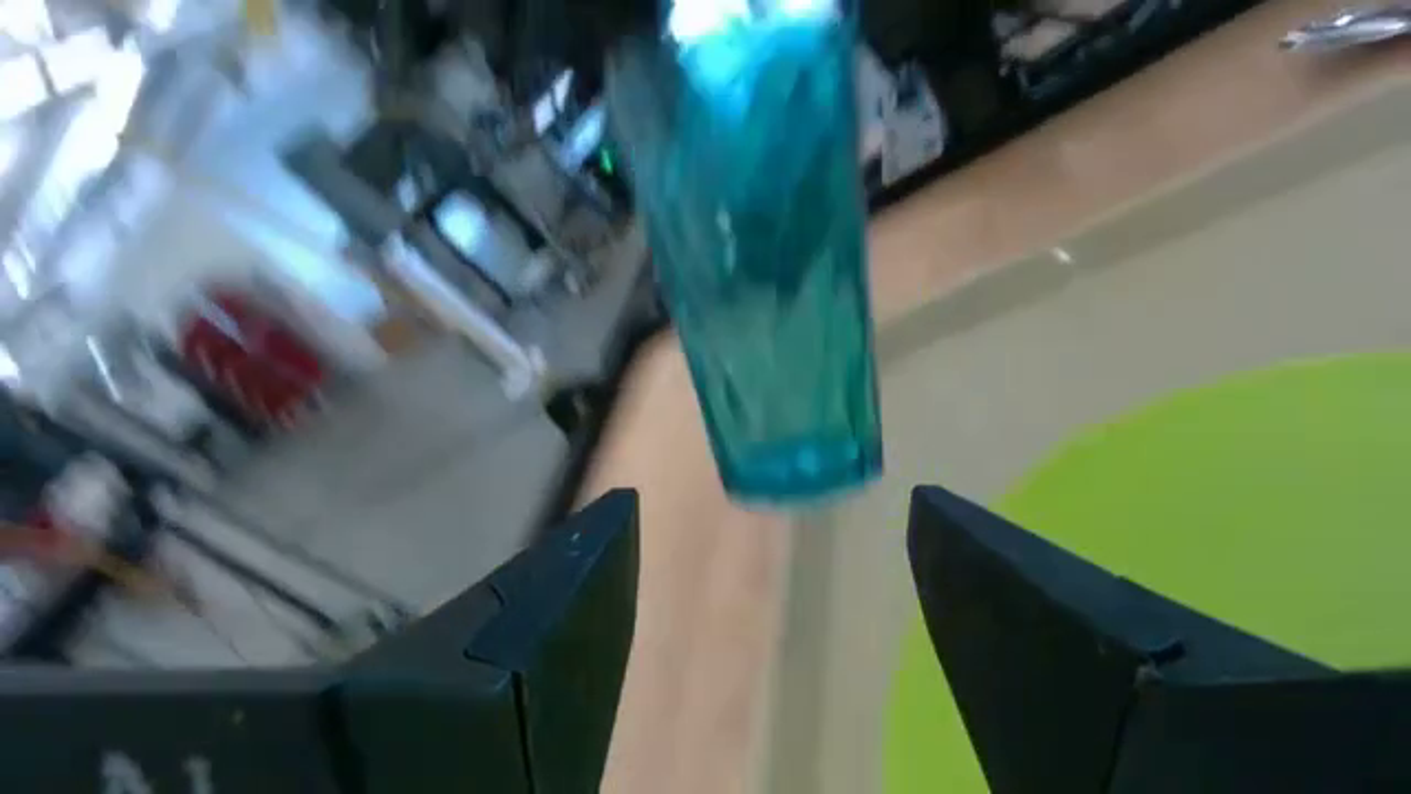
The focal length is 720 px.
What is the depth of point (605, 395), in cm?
64.0
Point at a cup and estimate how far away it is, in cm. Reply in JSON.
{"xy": [761, 265], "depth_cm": 22.6}
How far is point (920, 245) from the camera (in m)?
0.49
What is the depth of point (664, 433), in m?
0.55
